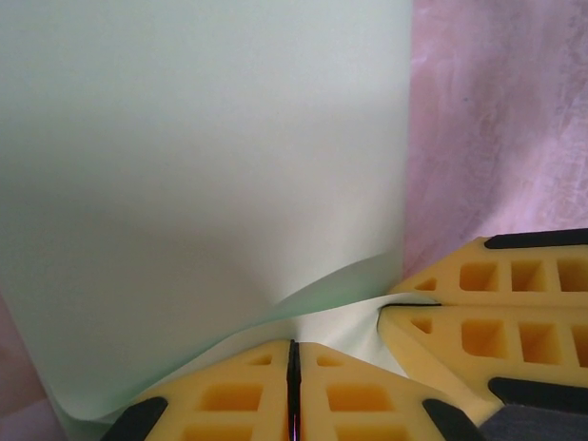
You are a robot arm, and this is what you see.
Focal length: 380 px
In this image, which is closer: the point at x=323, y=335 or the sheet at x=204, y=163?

The sheet at x=204, y=163

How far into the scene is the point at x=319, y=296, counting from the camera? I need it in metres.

0.099 m

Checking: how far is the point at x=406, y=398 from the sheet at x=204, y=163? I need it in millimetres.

55 mm

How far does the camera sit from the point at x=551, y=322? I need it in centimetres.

9.0 cm

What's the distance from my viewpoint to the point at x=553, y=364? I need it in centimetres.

8.5 cm

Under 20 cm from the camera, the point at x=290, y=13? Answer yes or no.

Yes

